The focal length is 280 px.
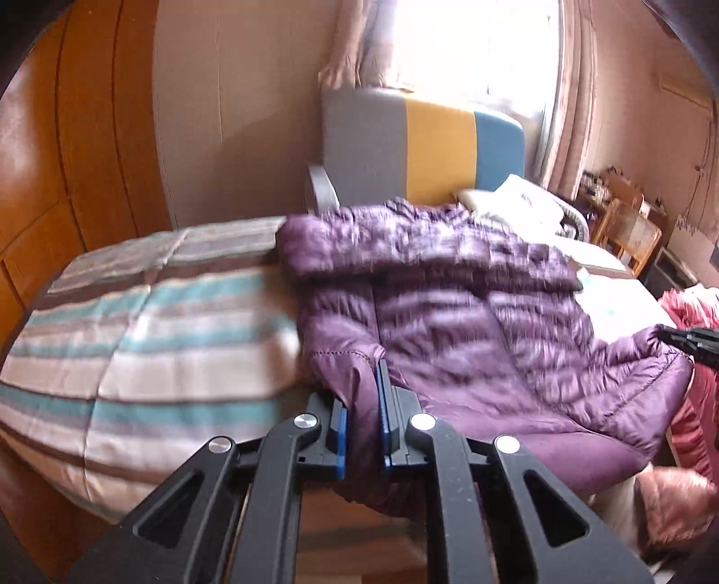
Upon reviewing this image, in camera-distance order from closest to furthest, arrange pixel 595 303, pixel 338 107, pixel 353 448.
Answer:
pixel 353 448 < pixel 595 303 < pixel 338 107

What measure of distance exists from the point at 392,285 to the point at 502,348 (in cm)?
15.0

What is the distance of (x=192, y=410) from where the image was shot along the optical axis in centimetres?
21.6

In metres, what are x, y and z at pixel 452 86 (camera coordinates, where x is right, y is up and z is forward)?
(0.551, 1.251, 1.180)

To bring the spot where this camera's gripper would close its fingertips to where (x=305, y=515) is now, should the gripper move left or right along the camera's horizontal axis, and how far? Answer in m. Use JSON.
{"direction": "left", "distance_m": 0.038}

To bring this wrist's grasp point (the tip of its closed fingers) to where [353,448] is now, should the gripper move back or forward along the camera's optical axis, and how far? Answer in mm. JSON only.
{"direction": "back", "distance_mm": 44}

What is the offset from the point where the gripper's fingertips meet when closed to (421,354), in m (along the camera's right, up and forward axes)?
(0.061, -0.017, 0.126)

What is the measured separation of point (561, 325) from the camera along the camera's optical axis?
0.303 m

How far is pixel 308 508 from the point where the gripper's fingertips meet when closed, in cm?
12.6

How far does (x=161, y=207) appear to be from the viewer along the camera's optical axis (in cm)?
121.2

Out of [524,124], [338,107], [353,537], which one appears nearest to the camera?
[353,537]

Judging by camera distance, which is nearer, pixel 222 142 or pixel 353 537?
pixel 353 537

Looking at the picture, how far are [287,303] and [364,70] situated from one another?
1.248 metres

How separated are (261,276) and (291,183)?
118.7 centimetres

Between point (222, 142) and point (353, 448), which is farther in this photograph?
point (222, 142)

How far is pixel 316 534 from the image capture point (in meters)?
0.142

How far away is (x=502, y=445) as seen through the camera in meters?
0.063

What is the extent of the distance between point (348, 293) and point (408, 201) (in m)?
1.003

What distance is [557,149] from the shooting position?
48.38 inches

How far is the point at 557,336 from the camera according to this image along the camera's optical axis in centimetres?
28.4

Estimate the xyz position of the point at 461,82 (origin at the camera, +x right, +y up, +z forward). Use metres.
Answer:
(0.612, 1.294, 1.166)

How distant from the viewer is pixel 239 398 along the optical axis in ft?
0.766

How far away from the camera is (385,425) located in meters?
0.077

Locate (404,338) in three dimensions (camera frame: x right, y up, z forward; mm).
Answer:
(46, -37, 269)

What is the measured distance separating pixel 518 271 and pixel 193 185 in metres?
1.595

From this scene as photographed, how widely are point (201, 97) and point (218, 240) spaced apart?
119.1cm

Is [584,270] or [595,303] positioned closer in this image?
[595,303]
